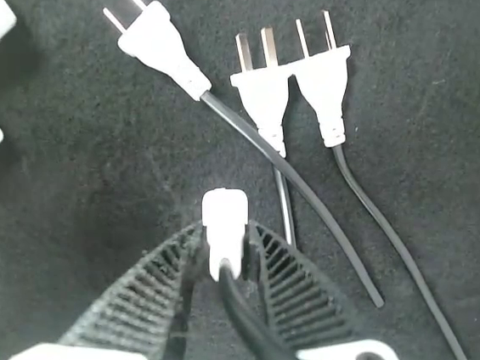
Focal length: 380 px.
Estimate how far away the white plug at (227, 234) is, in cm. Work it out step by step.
Physical span: about 1.3 cm
Opposite edges: (206, 234), (245, 234)
Apparent span = 245 - 206 = 39 px
Depth = focal length * physical span / apparent span = 380 * 1.3 / 39 = 12.7 cm
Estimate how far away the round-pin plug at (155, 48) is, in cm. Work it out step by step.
Physical span: about 2.0 cm
Opposite edges: (142, 62), (176, 28)
Apparent span = sqrt((176 - 142)^2 + (62 - 28)^2) = 48 px
Depth = focal length * physical span / apparent span = 380 * 2.0 / 48 = 15.8 cm
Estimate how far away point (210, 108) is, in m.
0.17
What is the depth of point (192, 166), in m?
0.18
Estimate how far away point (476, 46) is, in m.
0.16
